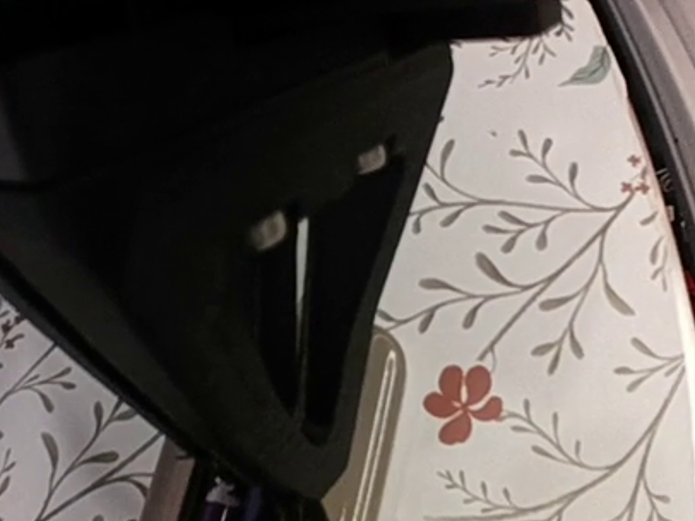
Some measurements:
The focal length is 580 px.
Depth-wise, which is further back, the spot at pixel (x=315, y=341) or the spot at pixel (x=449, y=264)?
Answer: the spot at pixel (x=449, y=264)
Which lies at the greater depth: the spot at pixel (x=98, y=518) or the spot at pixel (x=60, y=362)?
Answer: the spot at pixel (x=60, y=362)
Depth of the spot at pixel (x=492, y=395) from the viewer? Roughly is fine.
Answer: 0.13 m
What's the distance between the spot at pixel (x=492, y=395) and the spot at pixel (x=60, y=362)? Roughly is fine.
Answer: 0.11 m
